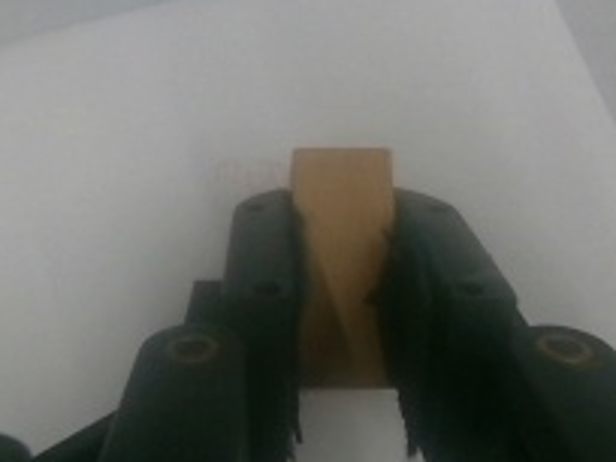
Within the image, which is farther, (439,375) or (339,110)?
(339,110)

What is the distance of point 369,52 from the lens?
5.12 inches

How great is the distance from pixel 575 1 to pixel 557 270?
0.06m

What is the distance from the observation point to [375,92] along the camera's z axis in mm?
128

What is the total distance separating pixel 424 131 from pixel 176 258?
0.174 feet

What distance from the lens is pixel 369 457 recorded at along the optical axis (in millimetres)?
110

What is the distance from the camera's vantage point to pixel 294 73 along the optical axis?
126mm

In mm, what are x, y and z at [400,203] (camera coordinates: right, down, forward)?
(14, -4, 98)

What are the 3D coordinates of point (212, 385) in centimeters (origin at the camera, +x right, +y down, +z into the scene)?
(-1.0, 1.6, 6.8)

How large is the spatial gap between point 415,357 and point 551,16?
91 millimetres

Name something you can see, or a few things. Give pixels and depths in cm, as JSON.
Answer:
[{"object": "tan wooden block", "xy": [342, 231], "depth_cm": 9.6}]

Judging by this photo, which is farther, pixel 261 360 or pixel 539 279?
pixel 539 279

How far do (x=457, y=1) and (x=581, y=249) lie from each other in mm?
56

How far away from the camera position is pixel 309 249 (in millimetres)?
96

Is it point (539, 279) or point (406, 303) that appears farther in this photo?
point (539, 279)

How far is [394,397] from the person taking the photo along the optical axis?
0.319ft

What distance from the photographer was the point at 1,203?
0.11 m

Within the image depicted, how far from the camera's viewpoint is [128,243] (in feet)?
0.37
